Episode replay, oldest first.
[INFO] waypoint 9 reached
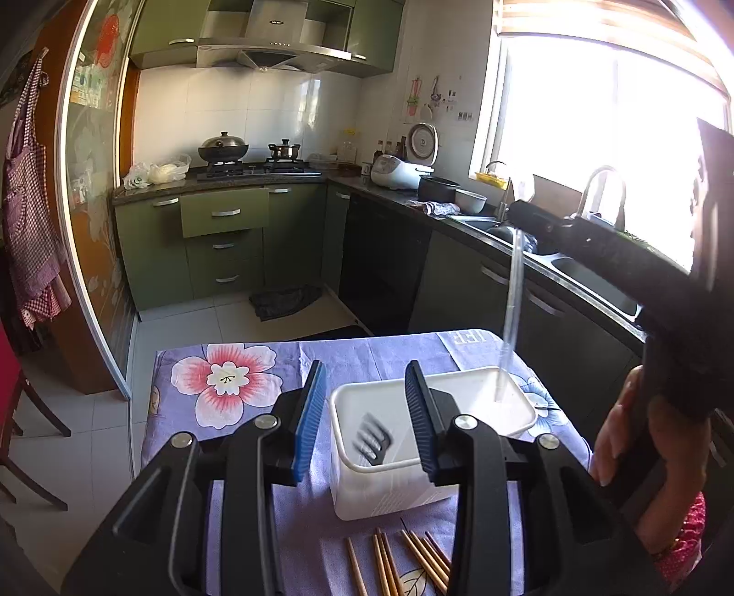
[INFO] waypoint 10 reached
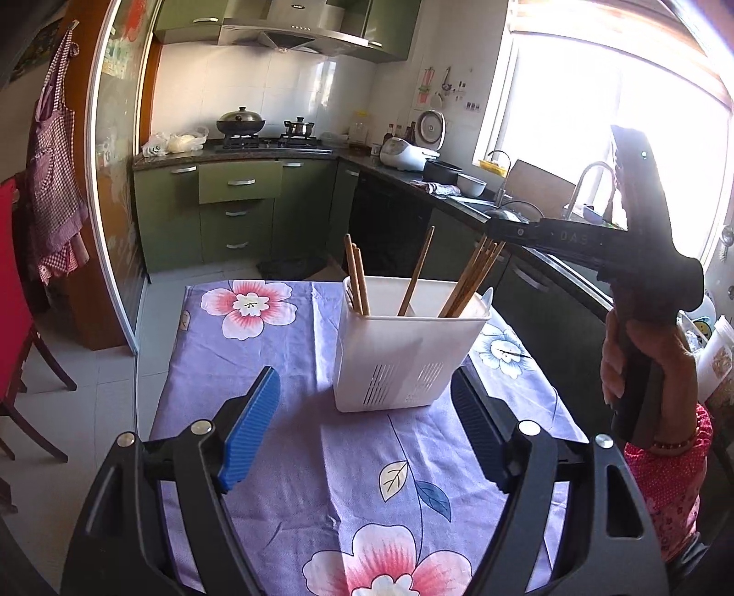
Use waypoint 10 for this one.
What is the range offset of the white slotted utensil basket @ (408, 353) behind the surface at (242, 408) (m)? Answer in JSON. {"answer_m": 0.177}
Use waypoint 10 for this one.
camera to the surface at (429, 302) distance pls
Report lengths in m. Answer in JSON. {"answer_m": 0.305}
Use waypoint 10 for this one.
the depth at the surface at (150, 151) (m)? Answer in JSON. {"answer_m": 1.136}
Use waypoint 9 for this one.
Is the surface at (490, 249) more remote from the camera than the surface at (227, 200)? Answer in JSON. {"answer": false}
